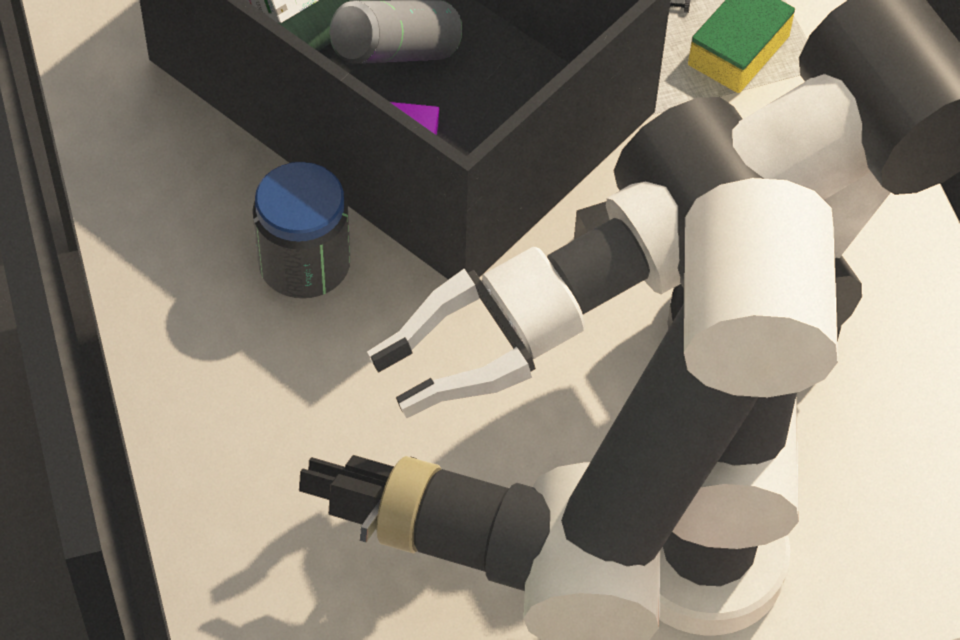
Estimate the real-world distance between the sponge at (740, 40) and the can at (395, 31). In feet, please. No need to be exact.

It's about 1 foot.

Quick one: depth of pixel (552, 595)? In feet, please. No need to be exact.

That's 5 feet.

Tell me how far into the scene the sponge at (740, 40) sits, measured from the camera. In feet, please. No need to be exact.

Somewhere near 7 feet.

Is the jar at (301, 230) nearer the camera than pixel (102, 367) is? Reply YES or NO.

YES.

